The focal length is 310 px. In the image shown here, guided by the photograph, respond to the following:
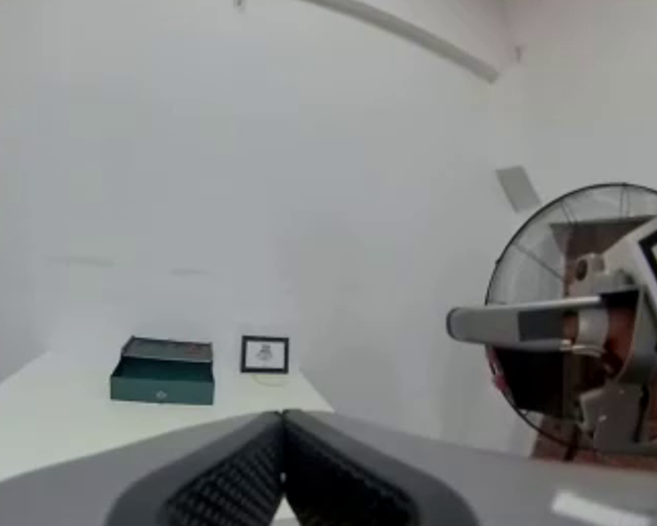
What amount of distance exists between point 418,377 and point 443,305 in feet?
0.953

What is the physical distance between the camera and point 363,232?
1.046 meters

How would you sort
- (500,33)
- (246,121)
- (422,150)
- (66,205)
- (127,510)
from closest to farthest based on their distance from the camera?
(127,510) → (66,205) → (246,121) → (422,150) → (500,33)

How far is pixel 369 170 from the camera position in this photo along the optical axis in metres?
1.056

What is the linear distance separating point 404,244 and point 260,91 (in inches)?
28.07

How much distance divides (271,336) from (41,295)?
2.257ft

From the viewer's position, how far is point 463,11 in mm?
1236

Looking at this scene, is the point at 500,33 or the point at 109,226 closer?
the point at 109,226

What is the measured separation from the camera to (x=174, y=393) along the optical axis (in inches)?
22.98

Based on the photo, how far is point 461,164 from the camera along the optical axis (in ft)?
4.086

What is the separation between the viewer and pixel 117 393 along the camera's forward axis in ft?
1.735

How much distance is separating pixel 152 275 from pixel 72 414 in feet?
1.403

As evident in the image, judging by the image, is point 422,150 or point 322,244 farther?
point 422,150

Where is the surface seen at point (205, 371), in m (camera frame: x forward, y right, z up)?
(0.707, -0.302, -0.276)

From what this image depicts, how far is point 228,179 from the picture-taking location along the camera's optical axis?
85.5 centimetres

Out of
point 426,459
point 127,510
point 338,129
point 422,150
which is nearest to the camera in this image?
point 127,510

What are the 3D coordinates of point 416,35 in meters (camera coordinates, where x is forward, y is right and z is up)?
(1.148, 0.403, 0.952)

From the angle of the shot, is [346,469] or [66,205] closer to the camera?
[346,469]

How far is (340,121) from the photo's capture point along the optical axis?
1011mm

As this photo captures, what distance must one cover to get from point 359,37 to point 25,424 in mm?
1509

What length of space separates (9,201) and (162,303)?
555mm

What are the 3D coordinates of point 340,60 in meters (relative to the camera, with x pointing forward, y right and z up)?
(1.014, 0.066, 0.731)

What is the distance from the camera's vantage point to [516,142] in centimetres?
142.2
